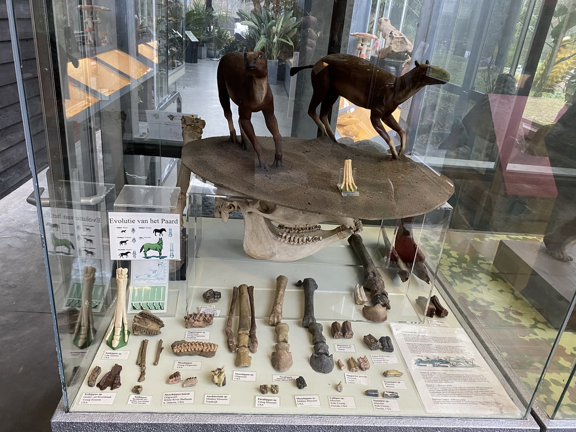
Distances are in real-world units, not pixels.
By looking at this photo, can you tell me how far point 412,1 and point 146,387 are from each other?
1.56m

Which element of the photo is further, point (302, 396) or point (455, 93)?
point (455, 93)

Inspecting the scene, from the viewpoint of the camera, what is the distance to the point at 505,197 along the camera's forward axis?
1.71 meters

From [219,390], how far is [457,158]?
1384mm

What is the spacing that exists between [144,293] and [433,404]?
1.03 m

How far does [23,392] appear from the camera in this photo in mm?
1604

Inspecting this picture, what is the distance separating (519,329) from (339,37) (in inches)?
50.3

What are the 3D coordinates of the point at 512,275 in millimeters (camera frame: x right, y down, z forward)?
(856, 227, 1640)

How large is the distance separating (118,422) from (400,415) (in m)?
0.78

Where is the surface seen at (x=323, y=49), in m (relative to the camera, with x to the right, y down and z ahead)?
(0.14, -0.66, 1.69)

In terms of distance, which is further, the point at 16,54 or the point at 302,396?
the point at 302,396

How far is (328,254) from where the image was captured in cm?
205

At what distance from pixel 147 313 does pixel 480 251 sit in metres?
1.39

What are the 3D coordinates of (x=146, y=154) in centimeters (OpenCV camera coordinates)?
(-63, -27, 192)

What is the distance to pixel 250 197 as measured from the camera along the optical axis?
1481 mm

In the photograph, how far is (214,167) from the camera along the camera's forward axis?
59.5 inches

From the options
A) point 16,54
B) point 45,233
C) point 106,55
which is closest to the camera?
point 16,54

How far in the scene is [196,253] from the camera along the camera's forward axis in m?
1.88

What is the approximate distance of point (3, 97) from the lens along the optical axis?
2.84 metres

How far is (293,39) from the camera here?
1652 millimetres

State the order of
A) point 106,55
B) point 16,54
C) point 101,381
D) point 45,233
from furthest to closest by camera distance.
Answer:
point 106,55 > point 101,381 > point 45,233 > point 16,54

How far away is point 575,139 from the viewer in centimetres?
136
